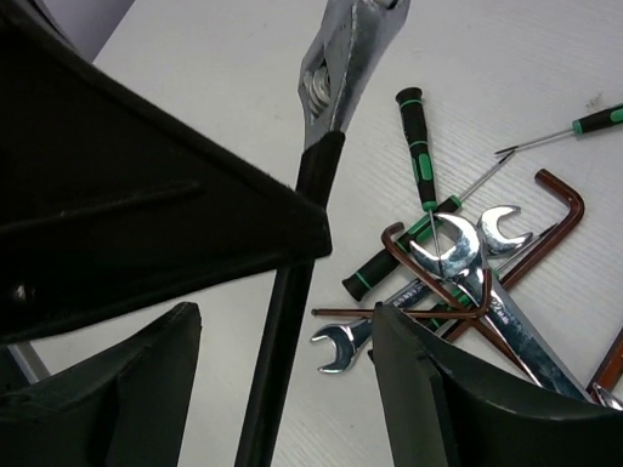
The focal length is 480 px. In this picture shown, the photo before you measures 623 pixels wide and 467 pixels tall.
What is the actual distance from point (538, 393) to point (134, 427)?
7.1 cm

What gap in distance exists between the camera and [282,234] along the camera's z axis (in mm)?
118

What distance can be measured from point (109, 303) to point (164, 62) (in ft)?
1.459

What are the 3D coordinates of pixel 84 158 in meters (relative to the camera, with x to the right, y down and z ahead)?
(-0.048, -0.016, 0.099)

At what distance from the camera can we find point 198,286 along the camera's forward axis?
4.47 inches

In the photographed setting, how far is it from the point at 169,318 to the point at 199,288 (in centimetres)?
1.9

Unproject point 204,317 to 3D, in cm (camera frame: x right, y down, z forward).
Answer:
(-8.8, 6.9, 38.9)

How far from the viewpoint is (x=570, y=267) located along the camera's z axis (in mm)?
299

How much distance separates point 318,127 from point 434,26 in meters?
0.305

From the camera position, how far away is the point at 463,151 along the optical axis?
13.53 inches

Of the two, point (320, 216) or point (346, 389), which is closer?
point (320, 216)

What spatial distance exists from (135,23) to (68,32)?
92 millimetres

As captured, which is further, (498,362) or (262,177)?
(498,362)

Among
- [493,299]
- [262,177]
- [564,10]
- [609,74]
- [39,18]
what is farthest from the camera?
[564,10]

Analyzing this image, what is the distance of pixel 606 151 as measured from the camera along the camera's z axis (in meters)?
0.309

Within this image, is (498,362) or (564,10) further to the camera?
(564,10)

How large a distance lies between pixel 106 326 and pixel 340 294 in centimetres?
22.8

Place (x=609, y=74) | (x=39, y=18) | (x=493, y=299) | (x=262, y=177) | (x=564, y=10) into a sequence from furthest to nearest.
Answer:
(x=564, y=10) → (x=609, y=74) → (x=493, y=299) → (x=262, y=177) → (x=39, y=18)

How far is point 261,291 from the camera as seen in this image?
375 mm

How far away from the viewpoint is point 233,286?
0.385 metres

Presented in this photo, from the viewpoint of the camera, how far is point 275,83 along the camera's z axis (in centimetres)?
42.6

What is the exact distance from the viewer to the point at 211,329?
383 mm

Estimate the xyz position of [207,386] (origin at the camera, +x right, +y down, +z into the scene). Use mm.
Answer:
(-83, 121, 371)
